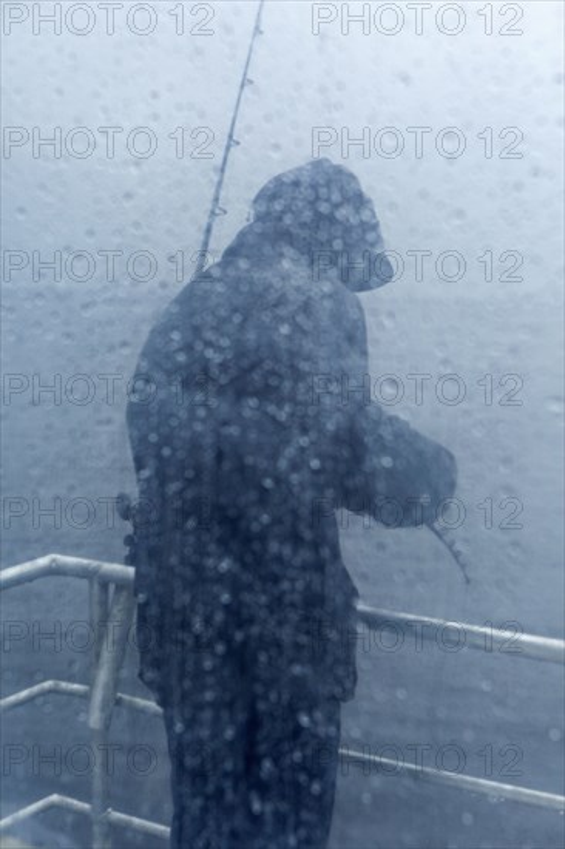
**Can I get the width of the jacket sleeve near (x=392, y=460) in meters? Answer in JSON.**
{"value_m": 0.18}

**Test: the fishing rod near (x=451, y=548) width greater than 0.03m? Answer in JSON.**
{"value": false}

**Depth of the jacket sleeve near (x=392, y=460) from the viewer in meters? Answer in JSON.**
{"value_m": 2.50}

